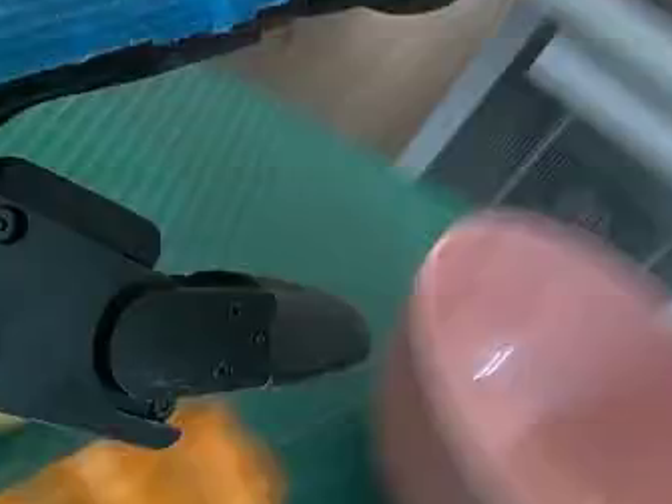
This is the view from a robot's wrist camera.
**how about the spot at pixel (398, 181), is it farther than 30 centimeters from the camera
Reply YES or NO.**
YES

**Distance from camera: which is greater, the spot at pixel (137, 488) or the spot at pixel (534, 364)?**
the spot at pixel (534, 364)

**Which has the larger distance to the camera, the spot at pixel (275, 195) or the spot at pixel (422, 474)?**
the spot at pixel (275, 195)

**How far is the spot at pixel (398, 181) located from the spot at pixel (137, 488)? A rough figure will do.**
38 centimeters

